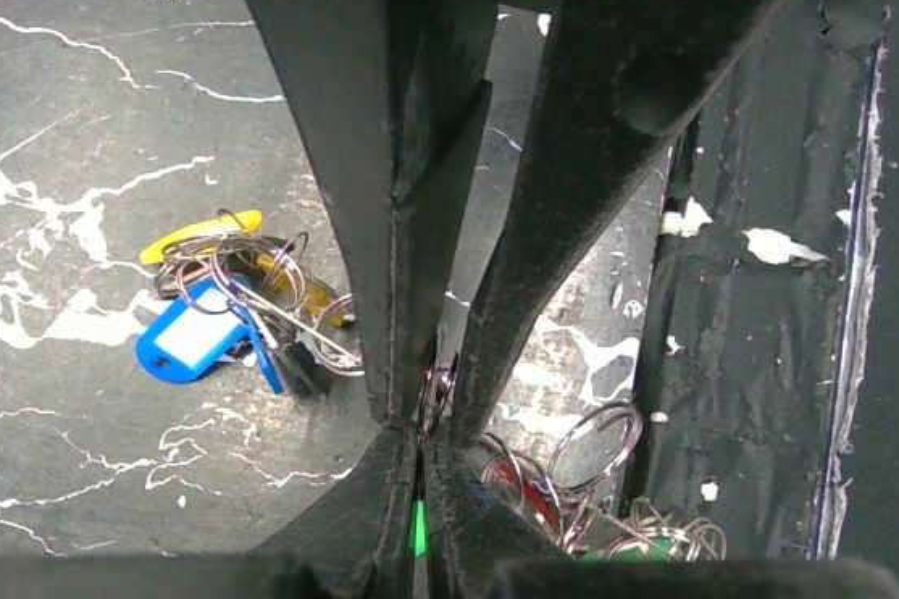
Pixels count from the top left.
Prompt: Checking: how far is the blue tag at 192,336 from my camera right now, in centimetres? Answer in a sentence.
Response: The blue tag at 192,336 appears at a camera distance of 22.2 centimetres.

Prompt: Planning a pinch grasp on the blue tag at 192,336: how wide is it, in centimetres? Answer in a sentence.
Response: The real-world width of the blue tag at 192,336 is close to 2.3 centimetres.

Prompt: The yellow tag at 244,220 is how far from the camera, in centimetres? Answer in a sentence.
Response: Along the camera's viewing axis, the yellow tag at 244,220 is 23.4 centimetres out.

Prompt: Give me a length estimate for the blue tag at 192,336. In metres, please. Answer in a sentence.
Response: In the real world, the longest dimension of the blue tag at 192,336 is about 0.034 metres.

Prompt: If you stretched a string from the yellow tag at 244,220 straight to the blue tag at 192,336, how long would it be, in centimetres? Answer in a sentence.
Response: Measured point to point, the yellow tag at 244,220 and the blue tag at 192,336 are 4.3 centimetres apart.

